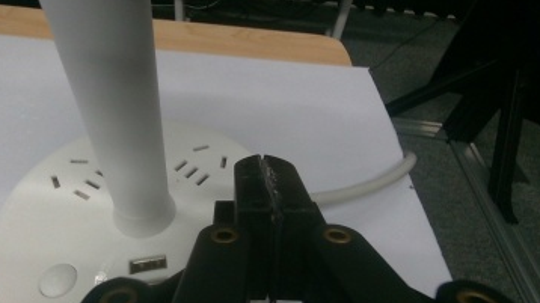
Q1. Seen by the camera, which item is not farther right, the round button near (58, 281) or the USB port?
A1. The round button.

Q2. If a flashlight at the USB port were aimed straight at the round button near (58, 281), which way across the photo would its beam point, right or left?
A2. Left.

